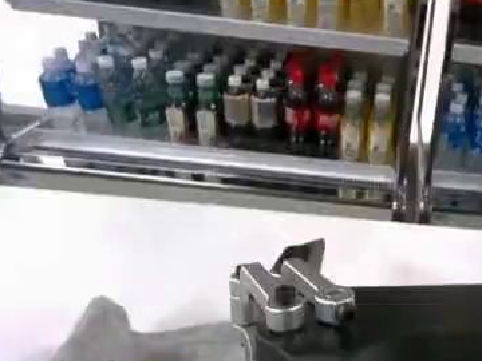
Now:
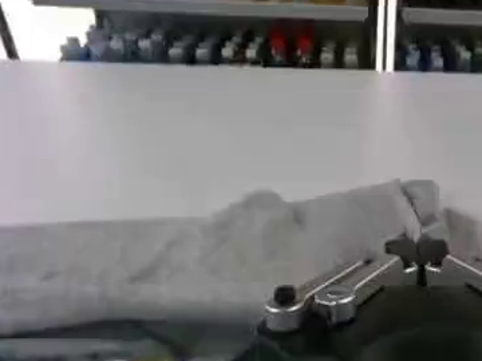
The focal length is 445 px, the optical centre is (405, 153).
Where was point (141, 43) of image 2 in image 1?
[135, 61]
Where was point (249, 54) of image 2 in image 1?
[260, 85]
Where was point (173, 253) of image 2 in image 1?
out of view
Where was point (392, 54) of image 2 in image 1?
[435, 102]
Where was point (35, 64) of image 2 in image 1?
out of view
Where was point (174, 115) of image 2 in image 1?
out of view
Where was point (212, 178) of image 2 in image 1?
out of view
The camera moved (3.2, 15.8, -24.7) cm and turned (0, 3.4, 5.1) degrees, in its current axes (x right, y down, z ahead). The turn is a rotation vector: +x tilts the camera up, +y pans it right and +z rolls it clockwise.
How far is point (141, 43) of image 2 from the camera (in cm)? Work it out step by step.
Match in image 1: (135, 61)
Lens distortion: small
With the camera's turn undone = (135, 61) rotated by (0, -3.4, -5.1) degrees = (90, 84)
Shift in x = 90 - 141 = -51 px
Pixels from centre = 90 - 405 = -315 px
Depth = (focal length · move right - pixels from centre · move ahead) / shift = (445 · 3.2 - (-315) · (-24.7)) / (-51) = (1424 - 7780.5) / (-51) = -6356.5 / (-51) = 124.6 cm
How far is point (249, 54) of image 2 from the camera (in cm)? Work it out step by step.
Match in image 1: (260, 85)
Lens distortion: small
With the camera's turn undone = (260, 85) rotated by (0, -3.4, -5.1) degrees = (225, 98)
Shift in y = 98 - 54 = 44 px
Pixels from centre = 98 - 153 = -55 px
Depth = (focal length · move down - pixels from centre · move ahead) / shift = (445 · 15.8 - (-55) · (-24.7)) / 44 = (7031 - 1358.5) / 44 = 5672.5 / 44 = 128.9 cm
